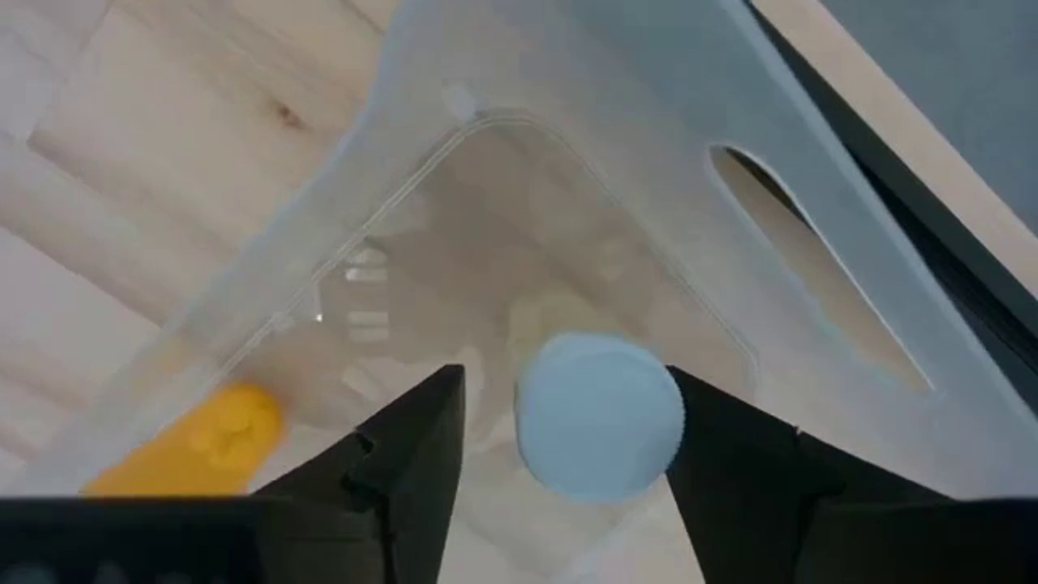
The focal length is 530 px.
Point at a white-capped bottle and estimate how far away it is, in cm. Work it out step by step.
Position in the image: (599, 412)
Edge pixels: (516, 417), (685, 417)
Size in pixels = 685 - 516 = 169 px
Physical size: about 2.6 cm
Depth = focal length * physical size / size in pixels = 530 * 2.6 / 169 = 8.2 cm
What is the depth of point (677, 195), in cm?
14.4
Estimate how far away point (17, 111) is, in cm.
12.7
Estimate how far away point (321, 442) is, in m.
0.153
